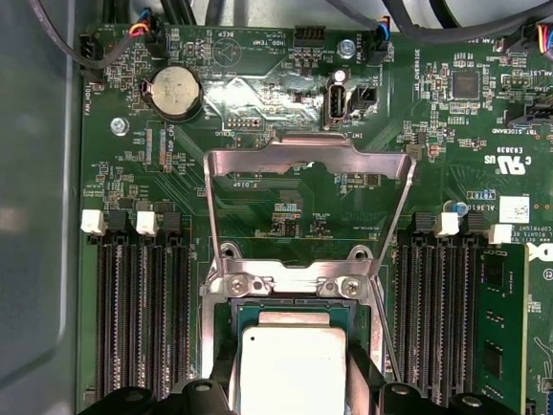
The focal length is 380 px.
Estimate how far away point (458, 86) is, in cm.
16.3
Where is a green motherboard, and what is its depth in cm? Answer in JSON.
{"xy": [350, 196], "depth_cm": 16.2}
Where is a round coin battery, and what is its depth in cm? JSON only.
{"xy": [176, 92], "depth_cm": 15.6}
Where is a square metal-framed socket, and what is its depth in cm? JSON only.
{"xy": [288, 279], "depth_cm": 15.7}
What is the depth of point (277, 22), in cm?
17.6
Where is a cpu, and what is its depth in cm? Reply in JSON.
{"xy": [290, 382], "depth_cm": 15.4}
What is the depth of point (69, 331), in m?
0.156
